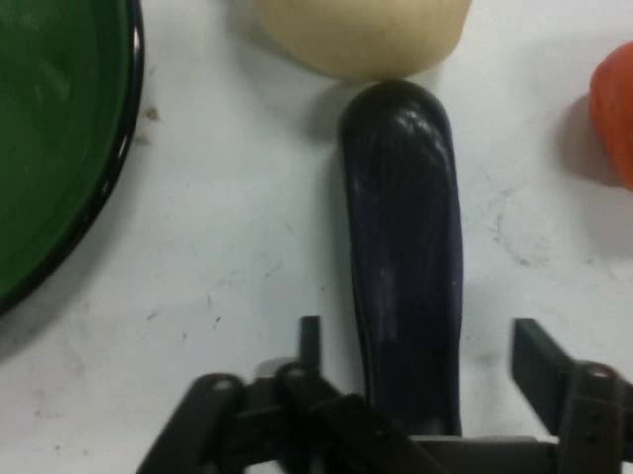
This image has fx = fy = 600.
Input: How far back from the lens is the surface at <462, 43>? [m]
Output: Maybe 0.235 m.
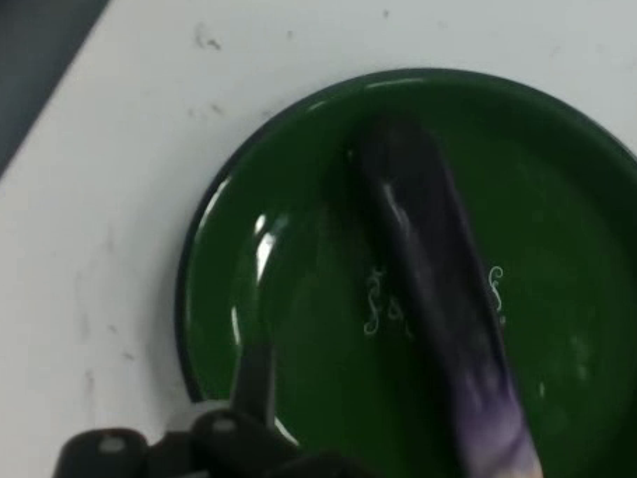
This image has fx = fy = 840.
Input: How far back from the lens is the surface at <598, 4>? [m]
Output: Maybe 0.430 m.
